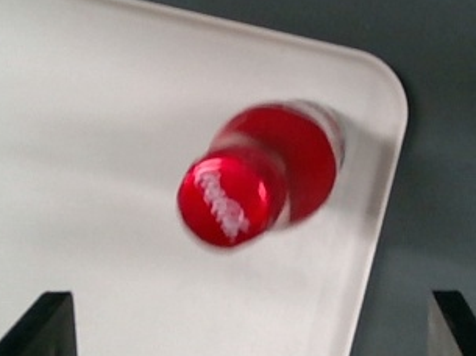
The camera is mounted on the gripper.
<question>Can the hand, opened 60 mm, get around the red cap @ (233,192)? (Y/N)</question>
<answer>Y</answer>
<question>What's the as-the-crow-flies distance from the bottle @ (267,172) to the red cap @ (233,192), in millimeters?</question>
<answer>14 mm</answer>
